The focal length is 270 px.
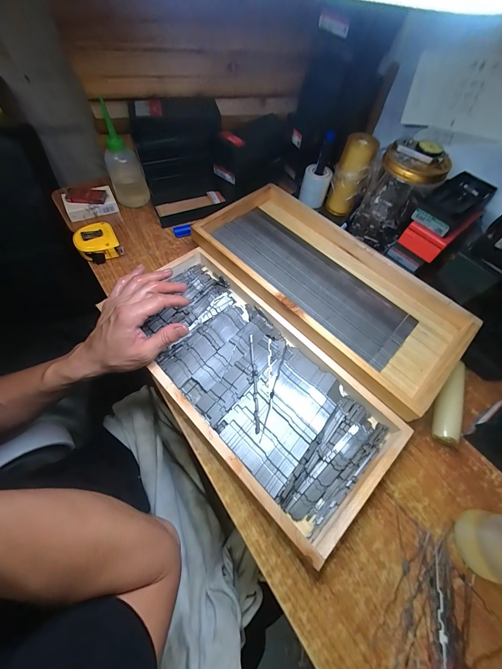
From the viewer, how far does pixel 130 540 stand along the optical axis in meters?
0.206

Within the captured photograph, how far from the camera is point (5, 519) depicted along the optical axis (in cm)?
15.7

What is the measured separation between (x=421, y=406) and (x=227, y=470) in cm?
24.9

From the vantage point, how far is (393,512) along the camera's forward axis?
12.63 inches

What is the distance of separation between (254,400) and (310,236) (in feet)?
1.072

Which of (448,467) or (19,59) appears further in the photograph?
(19,59)

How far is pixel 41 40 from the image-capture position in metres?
0.465

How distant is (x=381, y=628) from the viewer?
0.890 ft

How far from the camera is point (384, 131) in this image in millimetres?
516

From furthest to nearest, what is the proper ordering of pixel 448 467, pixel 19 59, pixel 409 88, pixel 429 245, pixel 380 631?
pixel 19 59
pixel 409 88
pixel 429 245
pixel 448 467
pixel 380 631

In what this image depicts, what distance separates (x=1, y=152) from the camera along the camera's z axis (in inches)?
23.10

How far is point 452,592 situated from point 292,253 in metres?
0.483

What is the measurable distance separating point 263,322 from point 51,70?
0.662 m

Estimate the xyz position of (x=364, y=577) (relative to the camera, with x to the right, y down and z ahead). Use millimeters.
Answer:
(124, 264, 290)

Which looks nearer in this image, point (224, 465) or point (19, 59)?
point (224, 465)

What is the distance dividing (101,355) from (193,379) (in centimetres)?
11.7

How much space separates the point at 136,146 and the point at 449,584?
0.777 meters

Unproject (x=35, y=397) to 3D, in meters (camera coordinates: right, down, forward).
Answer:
(-0.278, 0.081, 0.344)

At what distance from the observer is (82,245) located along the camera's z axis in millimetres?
463

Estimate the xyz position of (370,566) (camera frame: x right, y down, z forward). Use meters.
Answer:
(0.132, 0.257, 0.295)

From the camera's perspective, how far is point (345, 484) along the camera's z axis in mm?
325

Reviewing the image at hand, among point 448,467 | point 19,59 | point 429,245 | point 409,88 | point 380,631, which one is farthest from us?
point 19,59

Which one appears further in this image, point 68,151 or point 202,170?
point 68,151
